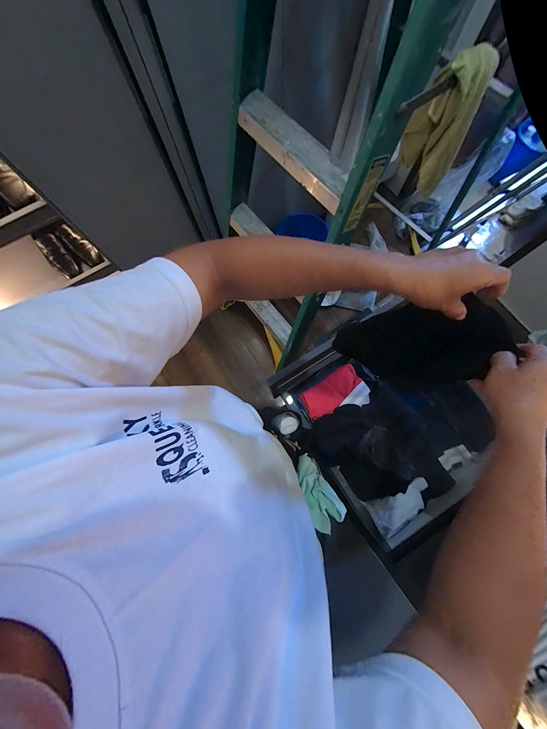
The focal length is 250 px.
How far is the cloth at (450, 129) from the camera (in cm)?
50.7
